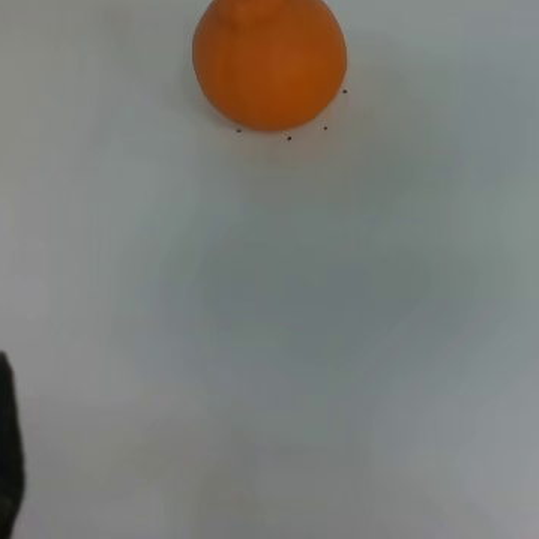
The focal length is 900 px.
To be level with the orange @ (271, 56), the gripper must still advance 34 centimeters.
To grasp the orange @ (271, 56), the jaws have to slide left.
